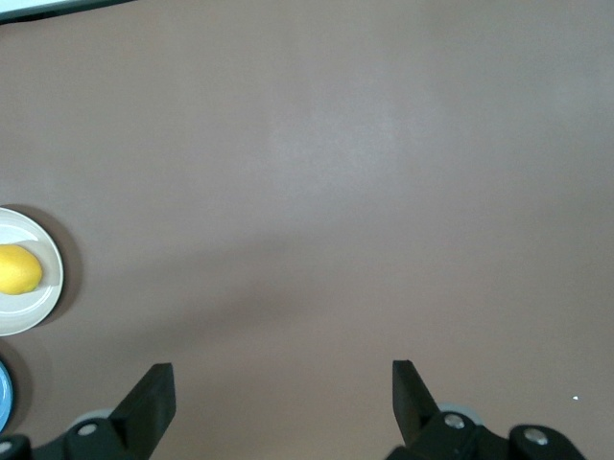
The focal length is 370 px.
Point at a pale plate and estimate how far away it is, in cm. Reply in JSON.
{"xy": [22, 311], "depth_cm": 57.4}
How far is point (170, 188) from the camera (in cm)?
58.1
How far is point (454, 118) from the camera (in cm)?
59.3
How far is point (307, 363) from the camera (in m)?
0.617
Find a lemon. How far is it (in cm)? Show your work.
Pixel: (20, 267)
Edge pixels: (21, 247), (21, 293)
Span in the image = 293 − 247 = 46 px
Real span ≈ 6.8 cm
Distance from the camera = focal length × real span ÷ span in the image = 370 × 6.8 ÷ 46 = 54.7 cm
